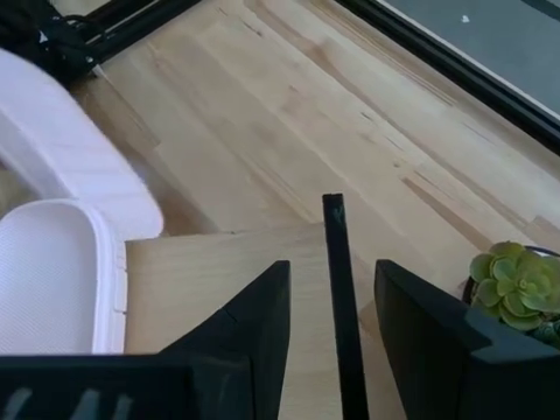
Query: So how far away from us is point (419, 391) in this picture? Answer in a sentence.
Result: It's 7.4 centimetres away.
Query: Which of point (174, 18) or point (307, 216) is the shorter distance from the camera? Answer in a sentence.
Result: Point (307, 216) is nearer.
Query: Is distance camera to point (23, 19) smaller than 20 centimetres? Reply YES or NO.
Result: NO.
